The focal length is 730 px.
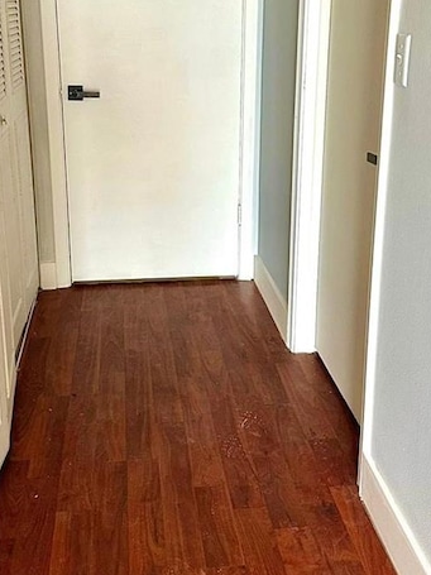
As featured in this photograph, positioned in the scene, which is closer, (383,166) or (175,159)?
(383,166)

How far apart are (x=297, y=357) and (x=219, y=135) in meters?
1.12

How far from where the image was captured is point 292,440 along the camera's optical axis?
231 cm

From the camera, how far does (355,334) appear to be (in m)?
2.37

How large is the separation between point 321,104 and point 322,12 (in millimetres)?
314

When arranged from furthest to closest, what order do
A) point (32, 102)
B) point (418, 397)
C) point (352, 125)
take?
1. point (32, 102)
2. point (352, 125)
3. point (418, 397)

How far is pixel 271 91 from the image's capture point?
3.03m

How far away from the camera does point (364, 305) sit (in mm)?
2267

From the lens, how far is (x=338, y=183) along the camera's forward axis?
2436 millimetres

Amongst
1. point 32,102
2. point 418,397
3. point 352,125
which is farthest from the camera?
point 32,102

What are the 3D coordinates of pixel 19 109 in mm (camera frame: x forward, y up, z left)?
(2876, 719, 791)

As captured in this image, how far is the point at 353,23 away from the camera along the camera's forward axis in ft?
7.16

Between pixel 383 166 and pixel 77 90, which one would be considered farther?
pixel 77 90

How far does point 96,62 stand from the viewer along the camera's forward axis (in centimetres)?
311

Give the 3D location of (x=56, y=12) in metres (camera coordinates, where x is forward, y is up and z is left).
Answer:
(3.00, 1.18, 0.68)

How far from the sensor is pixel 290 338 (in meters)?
2.85

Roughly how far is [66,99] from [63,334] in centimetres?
103

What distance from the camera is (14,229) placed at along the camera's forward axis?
108 inches

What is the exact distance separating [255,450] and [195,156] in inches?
60.8

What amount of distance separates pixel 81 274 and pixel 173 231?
0.48 metres

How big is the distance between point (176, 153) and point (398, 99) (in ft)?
5.81

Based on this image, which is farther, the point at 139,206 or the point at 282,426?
the point at 139,206

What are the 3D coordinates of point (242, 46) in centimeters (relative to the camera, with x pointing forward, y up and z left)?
(317, 108, -12)
